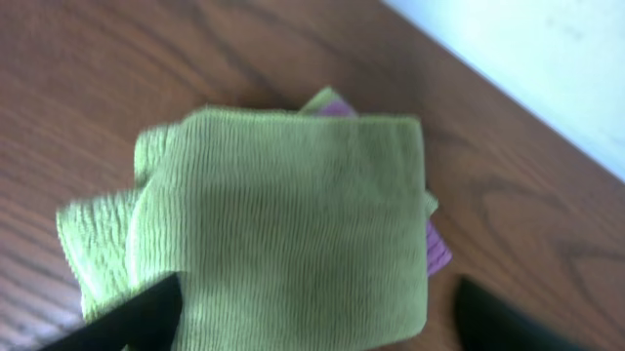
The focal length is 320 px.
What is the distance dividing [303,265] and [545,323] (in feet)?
0.853

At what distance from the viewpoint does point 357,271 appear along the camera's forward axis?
147 millimetres

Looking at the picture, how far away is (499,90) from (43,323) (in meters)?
0.382

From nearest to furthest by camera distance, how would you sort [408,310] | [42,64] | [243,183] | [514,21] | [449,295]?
[449,295] < [243,183] < [408,310] < [42,64] < [514,21]

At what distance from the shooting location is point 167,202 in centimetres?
12.4

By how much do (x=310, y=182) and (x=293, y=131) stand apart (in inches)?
1.02

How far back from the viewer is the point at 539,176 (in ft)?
0.960

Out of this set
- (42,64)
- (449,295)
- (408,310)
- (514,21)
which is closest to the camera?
(449,295)

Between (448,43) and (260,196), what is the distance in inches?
9.51

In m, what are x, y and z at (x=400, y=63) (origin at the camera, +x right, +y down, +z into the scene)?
(0.072, -0.095, 0.266)

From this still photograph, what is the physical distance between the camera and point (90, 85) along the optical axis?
0.650ft

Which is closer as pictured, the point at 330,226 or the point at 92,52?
the point at 330,226

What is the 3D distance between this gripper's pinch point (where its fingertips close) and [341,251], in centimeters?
5.2

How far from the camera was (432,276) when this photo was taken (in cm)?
24.9

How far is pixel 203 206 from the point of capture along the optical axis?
0.128m

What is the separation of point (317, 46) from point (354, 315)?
0.637ft

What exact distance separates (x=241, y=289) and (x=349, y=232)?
5.3 centimetres

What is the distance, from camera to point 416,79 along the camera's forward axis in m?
0.269

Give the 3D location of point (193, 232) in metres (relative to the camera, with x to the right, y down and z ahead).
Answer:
(-0.048, 0.022, 0.125)

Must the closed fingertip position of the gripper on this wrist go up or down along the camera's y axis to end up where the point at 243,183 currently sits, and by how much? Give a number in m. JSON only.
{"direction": "up", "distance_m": 0.031}

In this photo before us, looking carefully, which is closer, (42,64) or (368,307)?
(368,307)

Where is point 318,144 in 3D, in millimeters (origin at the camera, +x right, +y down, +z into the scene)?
(2, -15, 152)

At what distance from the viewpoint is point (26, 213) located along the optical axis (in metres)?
0.182

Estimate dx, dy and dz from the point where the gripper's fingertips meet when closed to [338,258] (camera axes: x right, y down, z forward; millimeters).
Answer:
(12, 4, 49)

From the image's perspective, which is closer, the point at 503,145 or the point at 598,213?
the point at 503,145

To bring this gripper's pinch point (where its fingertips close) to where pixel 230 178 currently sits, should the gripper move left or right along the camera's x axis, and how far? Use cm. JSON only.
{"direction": "left", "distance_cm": 3.4}

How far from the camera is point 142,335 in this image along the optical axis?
2.68 inches
